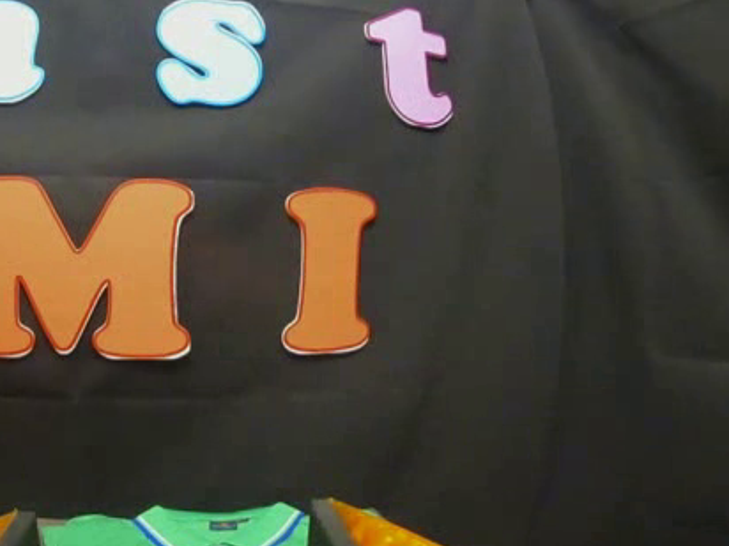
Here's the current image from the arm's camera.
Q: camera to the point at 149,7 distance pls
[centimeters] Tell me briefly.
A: Maybe 91.5cm.
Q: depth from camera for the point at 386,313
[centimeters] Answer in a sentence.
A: The camera is 107.8cm from the point at 386,313.
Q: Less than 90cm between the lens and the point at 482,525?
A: No
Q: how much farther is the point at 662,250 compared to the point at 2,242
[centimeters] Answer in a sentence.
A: The point at 662,250 is 38.9cm farther back.
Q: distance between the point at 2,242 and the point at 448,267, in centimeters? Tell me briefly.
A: roughly 83.0cm
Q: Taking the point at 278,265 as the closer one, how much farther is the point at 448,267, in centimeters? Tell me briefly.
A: By about 16.1cm.
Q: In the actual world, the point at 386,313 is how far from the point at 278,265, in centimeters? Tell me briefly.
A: Somewhere around 23.5cm.
